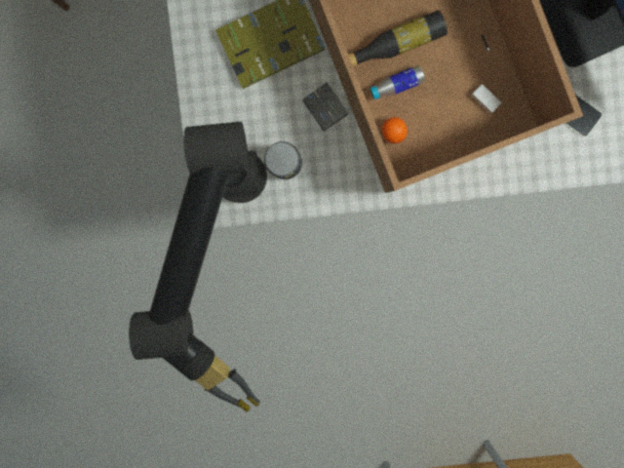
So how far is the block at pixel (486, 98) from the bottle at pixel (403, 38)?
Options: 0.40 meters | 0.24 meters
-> 0.24 meters
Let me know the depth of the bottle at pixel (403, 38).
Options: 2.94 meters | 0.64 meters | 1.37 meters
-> 1.37 meters
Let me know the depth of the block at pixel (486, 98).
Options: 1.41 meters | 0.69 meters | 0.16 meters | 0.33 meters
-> 1.41 meters
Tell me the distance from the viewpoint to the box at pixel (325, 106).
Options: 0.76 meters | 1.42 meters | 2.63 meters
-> 1.42 meters
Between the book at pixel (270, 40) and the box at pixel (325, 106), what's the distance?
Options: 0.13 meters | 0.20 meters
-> 0.20 meters
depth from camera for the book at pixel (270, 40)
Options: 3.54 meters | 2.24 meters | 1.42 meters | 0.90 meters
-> 1.42 meters
